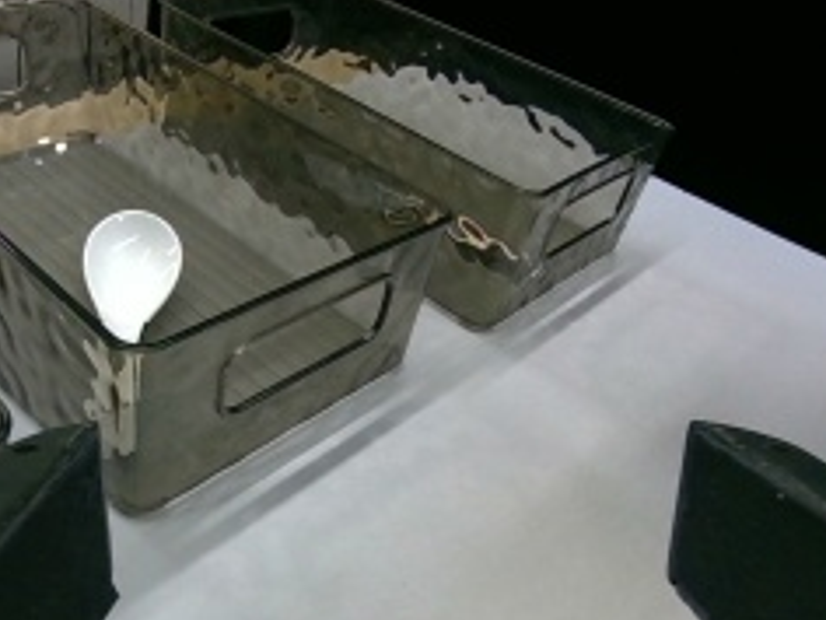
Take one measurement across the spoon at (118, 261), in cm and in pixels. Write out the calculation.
Actual size ≈ 4.4 cm
Edge pixels: (89, 239), (165, 296)
Size in pixels = √((165 − 89)² + (296 − 239)²) = 95 px
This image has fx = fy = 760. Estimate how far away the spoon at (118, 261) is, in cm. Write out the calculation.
Depth = focal length × actual size ÷ size in pixels = 760 × 4.4 ÷ 95 = 35.2 cm
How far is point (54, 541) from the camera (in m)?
0.081
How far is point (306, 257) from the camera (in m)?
0.364
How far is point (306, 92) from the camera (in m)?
0.380
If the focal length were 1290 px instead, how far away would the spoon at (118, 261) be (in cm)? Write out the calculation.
Depth = focal length × actual size ÷ size in pixels = 1290 × 4.4 ÷ 95 = 59.7 cm
